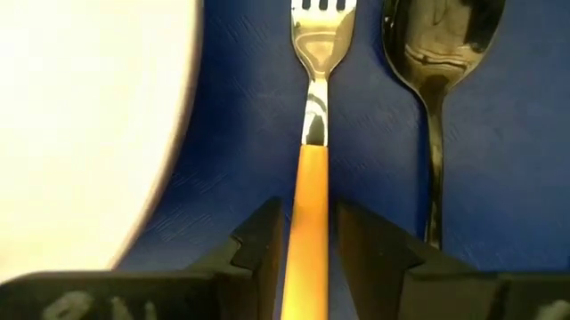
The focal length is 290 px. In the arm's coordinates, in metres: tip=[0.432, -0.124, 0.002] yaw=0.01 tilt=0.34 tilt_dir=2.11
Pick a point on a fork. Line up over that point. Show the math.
Fork: pixel (308, 169)
Where the gripper would land: (313, 210)
Gap right in the image: about -0.002 m
Gap up in the image: about 0.016 m
Image right, in the arm's axes = (cos(yaw), sin(yaw)) = (cos(0.01), sin(0.01)) = (1.000, 0.010)
Image up, in the arm's axes = (-sin(yaw), cos(yaw)) = (-0.010, 1.000)
Move = gap right * image right + gap up * image up = -0.002 * (1.000, 0.010) + 0.016 * (-0.010, 1.000) = (-0.002, 0.016) m
New position = tip + move = (0.432, -0.124) + (-0.002, 0.016) = (0.430, -0.108) m
Distance to move = sqrt((-0.002)^2 + 0.016^2) = 0.016 m
Lined up before the move (within 0.02 m)? 0.016 < 0.02, so yes
